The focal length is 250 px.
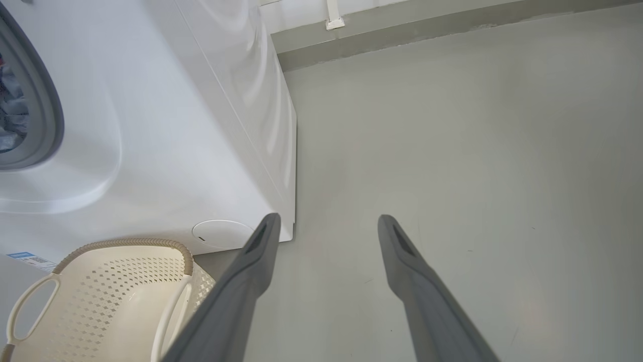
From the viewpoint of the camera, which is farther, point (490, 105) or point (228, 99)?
point (490, 105)

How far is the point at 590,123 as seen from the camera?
0.485 metres

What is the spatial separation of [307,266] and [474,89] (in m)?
0.623

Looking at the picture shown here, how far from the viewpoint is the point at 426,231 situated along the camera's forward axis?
418 millimetres

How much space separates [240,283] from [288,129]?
52.6cm

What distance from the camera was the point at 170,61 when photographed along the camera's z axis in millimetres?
206

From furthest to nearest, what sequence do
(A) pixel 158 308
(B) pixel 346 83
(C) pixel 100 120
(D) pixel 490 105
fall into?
1. (B) pixel 346 83
2. (D) pixel 490 105
3. (A) pixel 158 308
4. (C) pixel 100 120

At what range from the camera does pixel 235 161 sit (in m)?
0.295

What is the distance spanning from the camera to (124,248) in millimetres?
403

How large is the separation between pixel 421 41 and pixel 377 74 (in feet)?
0.810

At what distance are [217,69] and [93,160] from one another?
20.2cm

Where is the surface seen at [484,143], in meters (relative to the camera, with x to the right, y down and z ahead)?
(0.350, -0.077, 0.517)

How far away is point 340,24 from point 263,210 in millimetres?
830

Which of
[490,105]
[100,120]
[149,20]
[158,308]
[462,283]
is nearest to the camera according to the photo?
[149,20]

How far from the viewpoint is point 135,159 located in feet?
0.928

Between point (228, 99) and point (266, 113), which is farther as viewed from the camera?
point (266, 113)

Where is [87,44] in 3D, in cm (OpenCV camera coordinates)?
(-19.3, -11.2, 19.2)

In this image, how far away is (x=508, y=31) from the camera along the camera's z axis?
80.6cm

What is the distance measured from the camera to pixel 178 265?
414 millimetres

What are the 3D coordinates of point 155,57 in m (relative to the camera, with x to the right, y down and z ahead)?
(-0.140, -0.103, 0.202)

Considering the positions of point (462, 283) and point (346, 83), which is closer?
point (462, 283)

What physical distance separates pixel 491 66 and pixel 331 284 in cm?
75.8

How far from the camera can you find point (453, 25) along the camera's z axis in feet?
2.770
